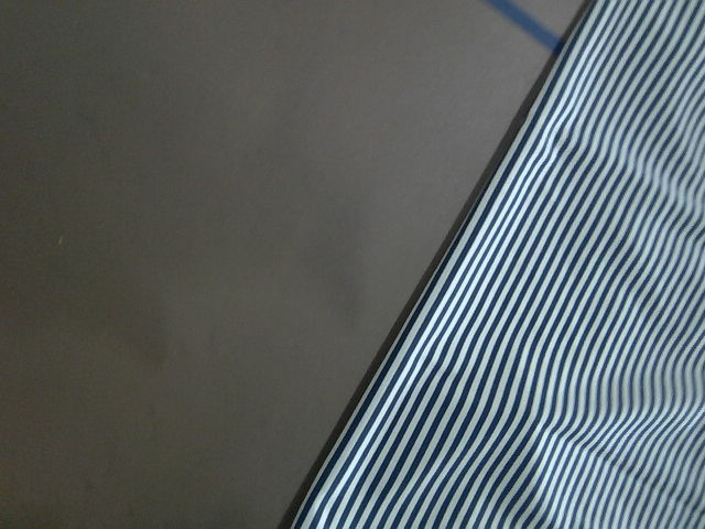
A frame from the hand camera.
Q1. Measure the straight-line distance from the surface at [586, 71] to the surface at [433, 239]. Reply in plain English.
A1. approx 143 millimeters

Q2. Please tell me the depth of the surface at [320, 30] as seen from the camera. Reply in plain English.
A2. About 264 millimeters.

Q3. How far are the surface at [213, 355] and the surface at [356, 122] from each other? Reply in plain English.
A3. That's roughly 138 millimeters.

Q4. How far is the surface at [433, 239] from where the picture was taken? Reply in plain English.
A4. Approximately 280 millimeters.

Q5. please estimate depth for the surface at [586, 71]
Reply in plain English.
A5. It's roughly 306 millimeters from the lens.

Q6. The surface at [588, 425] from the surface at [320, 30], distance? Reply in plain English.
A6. Roughly 271 millimeters.

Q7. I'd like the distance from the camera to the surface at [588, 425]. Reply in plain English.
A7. Estimated at 304 millimeters.

